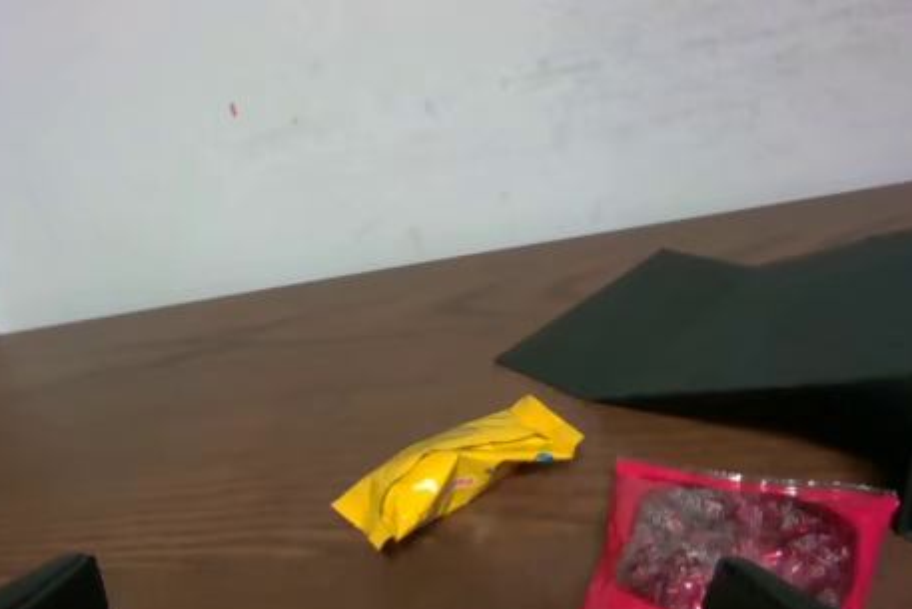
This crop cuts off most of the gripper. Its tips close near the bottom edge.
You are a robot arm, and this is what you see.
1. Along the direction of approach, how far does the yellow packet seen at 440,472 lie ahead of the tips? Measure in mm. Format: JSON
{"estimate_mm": 189}
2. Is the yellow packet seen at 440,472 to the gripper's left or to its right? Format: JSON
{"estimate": "right"}
